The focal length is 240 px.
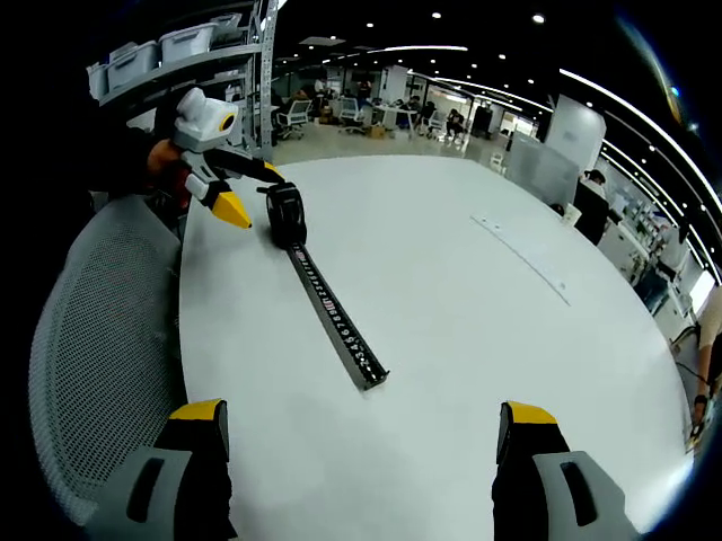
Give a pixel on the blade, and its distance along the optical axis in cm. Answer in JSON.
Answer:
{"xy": [335, 320], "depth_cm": 25.2}

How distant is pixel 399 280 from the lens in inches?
12.44

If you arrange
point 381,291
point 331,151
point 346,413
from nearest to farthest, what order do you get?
1. point 346,413
2. point 381,291
3. point 331,151

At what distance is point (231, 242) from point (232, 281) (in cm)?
8.9

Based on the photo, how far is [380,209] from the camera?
0.440 m

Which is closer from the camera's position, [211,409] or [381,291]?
[211,409]

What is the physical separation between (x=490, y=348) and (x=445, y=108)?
6.177 metres

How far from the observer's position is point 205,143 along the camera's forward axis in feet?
0.650

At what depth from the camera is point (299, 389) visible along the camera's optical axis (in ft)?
0.672

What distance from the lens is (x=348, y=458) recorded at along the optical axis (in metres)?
0.167

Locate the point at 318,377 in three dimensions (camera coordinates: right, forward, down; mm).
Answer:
(-44, 217, 88)

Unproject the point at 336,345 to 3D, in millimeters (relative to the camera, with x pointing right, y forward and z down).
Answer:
(-28, 242, 61)

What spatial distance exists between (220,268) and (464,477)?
387mm

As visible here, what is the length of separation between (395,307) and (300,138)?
14.428 feet

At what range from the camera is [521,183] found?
3.029 ft

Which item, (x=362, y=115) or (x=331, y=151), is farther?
(x=362, y=115)

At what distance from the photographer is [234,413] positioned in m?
0.177

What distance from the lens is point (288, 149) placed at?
3.094 metres
